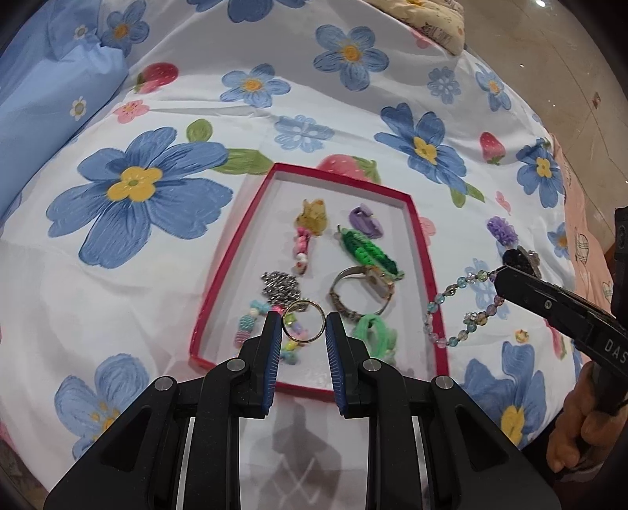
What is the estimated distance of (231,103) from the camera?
1.290 ft

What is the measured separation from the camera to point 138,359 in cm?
13.1

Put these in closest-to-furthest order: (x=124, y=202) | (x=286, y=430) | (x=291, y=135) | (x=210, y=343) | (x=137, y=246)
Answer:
1. (x=286, y=430)
2. (x=210, y=343)
3. (x=137, y=246)
4. (x=124, y=202)
5. (x=291, y=135)

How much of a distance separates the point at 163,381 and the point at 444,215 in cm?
44.7

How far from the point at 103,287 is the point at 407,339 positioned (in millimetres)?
299

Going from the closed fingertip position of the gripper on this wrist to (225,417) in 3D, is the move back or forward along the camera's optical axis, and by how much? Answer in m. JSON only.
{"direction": "back", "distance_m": 0.077}

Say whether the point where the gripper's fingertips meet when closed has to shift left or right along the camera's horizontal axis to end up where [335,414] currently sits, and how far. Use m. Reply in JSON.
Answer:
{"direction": "right", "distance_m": 0.025}

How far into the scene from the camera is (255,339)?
0.097 m

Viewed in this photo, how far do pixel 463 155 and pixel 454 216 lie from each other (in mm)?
325

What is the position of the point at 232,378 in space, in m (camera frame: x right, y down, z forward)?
(-0.023, 0.039, 0.070)

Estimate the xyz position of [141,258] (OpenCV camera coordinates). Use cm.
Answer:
(-16.2, 0.0, 20.4)

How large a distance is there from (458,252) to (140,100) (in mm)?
678

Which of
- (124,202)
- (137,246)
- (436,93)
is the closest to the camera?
(137,246)

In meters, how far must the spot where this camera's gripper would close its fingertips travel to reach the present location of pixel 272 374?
0.051

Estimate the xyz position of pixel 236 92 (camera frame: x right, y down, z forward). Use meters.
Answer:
(-0.137, -0.340, 0.399)

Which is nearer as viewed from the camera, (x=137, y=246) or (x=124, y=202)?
(x=137, y=246)

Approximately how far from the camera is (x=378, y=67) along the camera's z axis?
412 millimetres

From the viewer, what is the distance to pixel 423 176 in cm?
42.4

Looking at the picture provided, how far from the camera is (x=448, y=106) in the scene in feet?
1.548

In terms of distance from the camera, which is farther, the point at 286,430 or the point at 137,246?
the point at 137,246

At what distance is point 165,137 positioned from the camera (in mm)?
326

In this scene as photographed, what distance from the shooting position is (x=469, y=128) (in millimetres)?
504

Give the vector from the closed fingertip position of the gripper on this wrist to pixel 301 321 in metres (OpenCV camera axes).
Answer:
(-0.001, 0.021, 0.083)

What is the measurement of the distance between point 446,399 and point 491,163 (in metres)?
0.801

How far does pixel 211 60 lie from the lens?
371 mm

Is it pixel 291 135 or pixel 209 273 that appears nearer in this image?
pixel 209 273

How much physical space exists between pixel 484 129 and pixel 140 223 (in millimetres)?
851
